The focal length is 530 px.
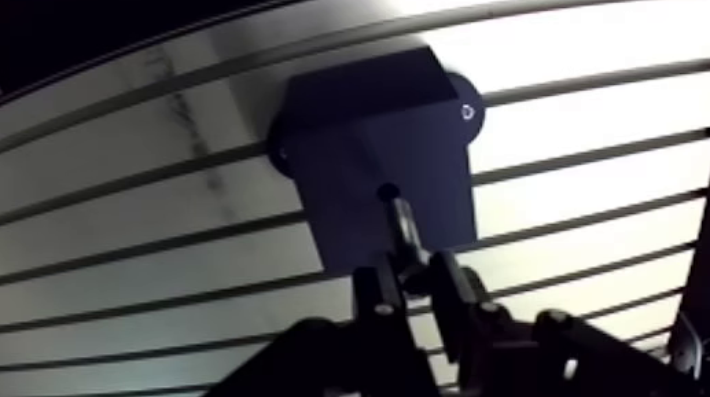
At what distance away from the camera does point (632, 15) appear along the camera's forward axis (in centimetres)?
25.2

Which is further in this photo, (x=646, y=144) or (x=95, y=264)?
(x=95, y=264)

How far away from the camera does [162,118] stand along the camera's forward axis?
0.275m

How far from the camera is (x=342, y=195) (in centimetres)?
22.5

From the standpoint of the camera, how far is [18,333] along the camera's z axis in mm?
368

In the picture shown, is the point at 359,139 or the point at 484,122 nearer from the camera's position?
the point at 359,139

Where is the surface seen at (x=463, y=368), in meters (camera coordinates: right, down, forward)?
(0.032, 0.048, 0.144)

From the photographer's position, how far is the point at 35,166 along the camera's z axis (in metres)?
0.284

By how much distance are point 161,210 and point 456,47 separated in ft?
0.647

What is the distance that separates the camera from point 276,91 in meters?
0.271

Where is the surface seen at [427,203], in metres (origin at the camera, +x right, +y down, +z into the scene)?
(0.032, 0.002, 0.230)

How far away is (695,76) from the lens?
27.3cm

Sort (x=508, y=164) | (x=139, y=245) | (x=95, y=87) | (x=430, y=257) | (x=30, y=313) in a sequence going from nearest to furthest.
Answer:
(x=430, y=257) < (x=95, y=87) < (x=508, y=164) < (x=139, y=245) < (x=30, y=313)

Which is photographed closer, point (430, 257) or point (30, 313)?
point (430, 257)

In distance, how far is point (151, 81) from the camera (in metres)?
0.262

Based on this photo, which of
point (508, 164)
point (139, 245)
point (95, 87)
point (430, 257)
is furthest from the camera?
point (139, 245)

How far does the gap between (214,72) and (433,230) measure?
0.140 m

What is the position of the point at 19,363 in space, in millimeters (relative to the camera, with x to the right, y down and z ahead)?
(-302, 148, 389)

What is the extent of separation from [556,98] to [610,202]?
0.092 m

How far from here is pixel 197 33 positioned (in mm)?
249

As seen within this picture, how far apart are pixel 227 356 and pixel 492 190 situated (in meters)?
0.234

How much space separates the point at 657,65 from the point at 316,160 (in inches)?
8.66

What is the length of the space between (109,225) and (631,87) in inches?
13.16
